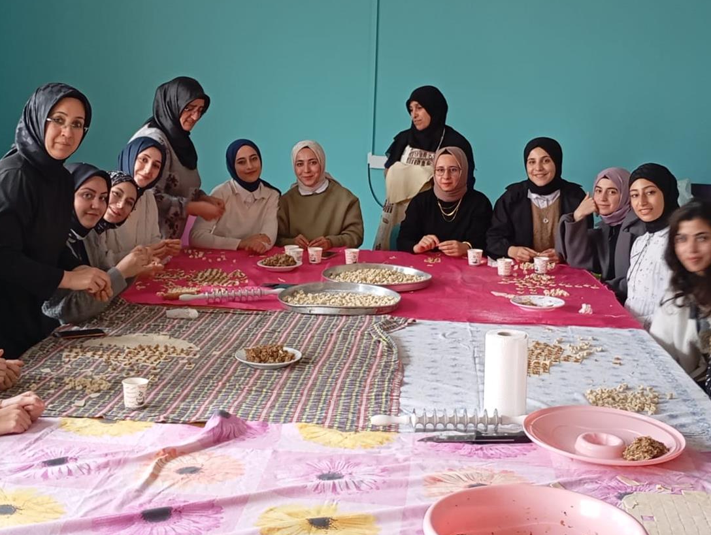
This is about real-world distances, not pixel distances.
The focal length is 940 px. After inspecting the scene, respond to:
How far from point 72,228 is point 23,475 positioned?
175 centimetres

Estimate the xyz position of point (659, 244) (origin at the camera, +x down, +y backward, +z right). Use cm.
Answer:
(-9, -342, 109)

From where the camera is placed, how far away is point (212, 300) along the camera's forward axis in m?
3.15

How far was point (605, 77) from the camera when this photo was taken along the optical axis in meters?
6.39

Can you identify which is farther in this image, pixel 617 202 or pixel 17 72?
pixel 17 72

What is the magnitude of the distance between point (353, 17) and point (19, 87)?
7.91ft

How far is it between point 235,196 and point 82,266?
4.64ft

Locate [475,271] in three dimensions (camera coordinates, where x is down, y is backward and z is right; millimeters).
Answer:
(12, -3762, 473)

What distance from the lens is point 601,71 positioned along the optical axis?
6.38 m

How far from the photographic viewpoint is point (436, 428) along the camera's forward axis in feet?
6.55

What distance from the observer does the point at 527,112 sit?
21.2 feet

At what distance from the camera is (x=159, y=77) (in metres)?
6.52

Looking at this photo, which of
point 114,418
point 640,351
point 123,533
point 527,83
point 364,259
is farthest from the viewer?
point 527,83

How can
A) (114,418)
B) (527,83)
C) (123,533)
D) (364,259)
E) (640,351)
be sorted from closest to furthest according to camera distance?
(123,533), (114,418), (640,351), (364,259), (527,83)

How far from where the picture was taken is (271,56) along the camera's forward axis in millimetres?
6495

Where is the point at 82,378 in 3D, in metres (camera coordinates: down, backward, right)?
(0.27, -2.27, -0.66)

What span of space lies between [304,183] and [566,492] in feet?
10.7

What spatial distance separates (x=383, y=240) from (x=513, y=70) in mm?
2186

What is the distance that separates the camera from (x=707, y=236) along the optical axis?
2.95 meters

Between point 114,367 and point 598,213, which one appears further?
point 598,213

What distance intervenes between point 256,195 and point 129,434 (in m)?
2.67

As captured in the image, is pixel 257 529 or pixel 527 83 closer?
pixel 257 529

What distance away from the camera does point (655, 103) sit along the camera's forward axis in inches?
252
